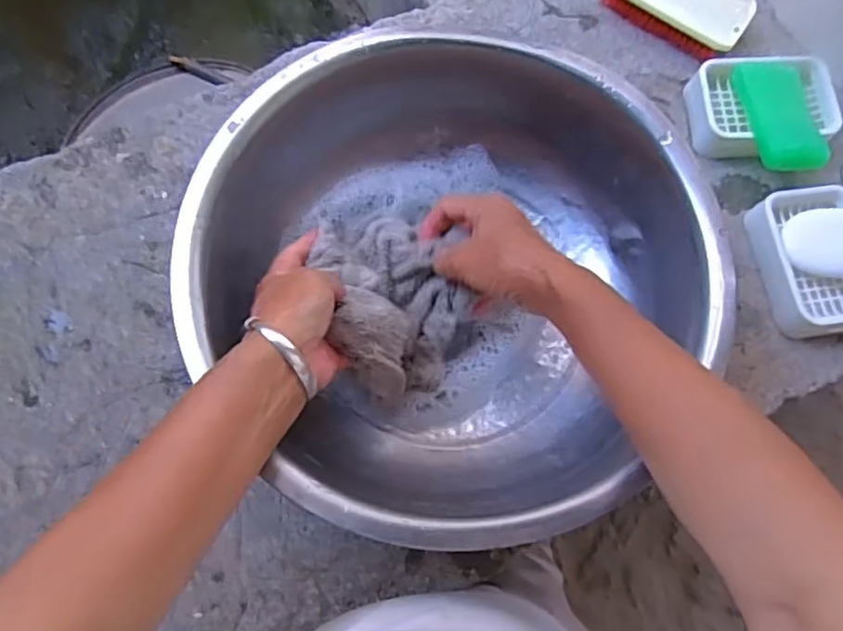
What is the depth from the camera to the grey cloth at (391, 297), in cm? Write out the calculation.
Edges: (389, 214), (389, 402)
Actual size parallel to the image plane ≈ 13.8 cm
Size in the image = 402 − 214 = 188 px
Focal length ≈ 640 px
Depth = focal length × actual size ÷ size in the image = 640 × 13.8 ÷ 188 = 47.0 cm
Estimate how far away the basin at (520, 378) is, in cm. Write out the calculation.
Edges: (169, 290), (736, 290)
Actual size parallel to the image plane ≈ 41.6 cm
Size in the image = 736 − 169 = 567 px
Depth = focal length × actual size ÷ size in the image = 640 × 41.6 ÷ 567 = 47.0 cm
